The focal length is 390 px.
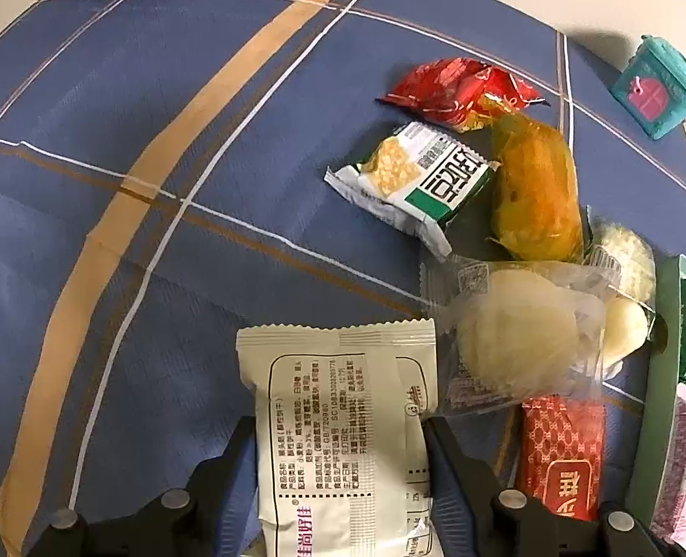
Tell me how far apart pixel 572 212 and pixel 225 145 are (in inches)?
8.07

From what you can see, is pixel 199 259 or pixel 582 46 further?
pixel 582 46

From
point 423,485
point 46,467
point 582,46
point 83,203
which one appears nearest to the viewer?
point 423,485

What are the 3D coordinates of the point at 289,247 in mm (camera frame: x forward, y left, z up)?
(198, 27, 16)

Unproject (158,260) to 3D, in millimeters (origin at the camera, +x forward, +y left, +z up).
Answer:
(185, 96, 12)

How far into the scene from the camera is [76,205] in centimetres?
19.0

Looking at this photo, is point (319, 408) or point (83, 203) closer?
point (319, 408)

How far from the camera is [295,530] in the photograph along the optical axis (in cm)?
9.0

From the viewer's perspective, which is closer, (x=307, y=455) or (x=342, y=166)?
(x=307, y=455)

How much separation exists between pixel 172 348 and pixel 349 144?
154 mm

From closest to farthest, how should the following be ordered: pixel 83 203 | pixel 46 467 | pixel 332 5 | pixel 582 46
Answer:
pixel 46 467, pixel 83 203, pixel 332 5, pixel 582 46

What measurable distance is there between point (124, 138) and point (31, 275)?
105 mm

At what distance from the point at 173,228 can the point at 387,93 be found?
166mm

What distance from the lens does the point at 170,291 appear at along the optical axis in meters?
0.18

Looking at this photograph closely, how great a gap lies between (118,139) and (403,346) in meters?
0.22

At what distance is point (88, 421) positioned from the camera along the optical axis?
14.9 cm

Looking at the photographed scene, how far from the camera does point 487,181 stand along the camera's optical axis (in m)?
0.21

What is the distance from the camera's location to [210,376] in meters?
0.17

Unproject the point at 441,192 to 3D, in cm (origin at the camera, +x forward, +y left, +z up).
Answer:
(19.8, -5.2, 4.7)

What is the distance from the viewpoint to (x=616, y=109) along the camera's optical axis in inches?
11.47

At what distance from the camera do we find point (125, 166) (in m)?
0.20

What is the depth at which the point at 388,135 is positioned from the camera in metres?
0.23

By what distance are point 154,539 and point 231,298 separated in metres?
0.14
